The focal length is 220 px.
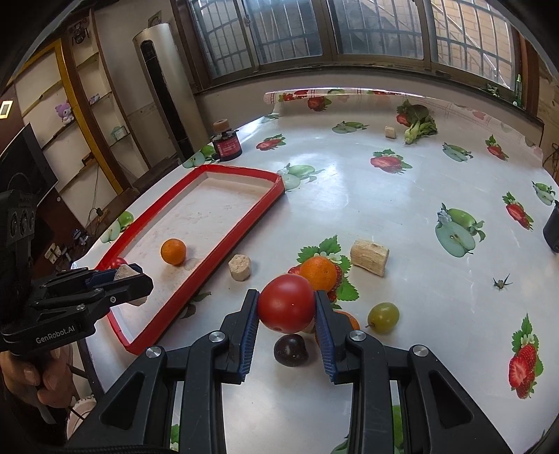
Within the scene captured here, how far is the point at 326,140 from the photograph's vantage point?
0.418 m

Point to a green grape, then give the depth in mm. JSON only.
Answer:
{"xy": [383, 317], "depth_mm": 151}

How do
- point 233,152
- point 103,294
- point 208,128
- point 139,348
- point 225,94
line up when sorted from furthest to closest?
point 208,128 > point 225,94 > point 233,152 > point 139,348 > point 103,294

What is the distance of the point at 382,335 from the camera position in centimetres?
15.9

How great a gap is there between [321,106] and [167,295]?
0.609 metres

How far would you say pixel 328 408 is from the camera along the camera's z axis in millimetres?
128

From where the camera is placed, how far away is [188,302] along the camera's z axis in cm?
21.9

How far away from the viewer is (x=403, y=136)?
0.388m

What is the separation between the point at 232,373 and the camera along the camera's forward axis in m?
0.064

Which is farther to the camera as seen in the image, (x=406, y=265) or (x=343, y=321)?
(x=406, y=265)

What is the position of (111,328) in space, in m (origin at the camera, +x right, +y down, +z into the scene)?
(-0.237, 0.119, 0.204)

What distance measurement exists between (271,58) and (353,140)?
155.6 cm

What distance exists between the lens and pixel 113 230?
0.345 metres

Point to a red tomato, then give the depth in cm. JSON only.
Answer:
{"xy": [285, 302], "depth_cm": 10.4}

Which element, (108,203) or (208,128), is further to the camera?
(208,128)

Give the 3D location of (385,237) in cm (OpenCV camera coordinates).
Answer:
(11.3, -0.4, 22.6)

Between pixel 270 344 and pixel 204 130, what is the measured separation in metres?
2.147

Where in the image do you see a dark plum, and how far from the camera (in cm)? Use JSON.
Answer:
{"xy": [291, 350], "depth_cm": 14.9}

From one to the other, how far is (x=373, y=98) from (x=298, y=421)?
0.658 metres

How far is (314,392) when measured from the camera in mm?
139
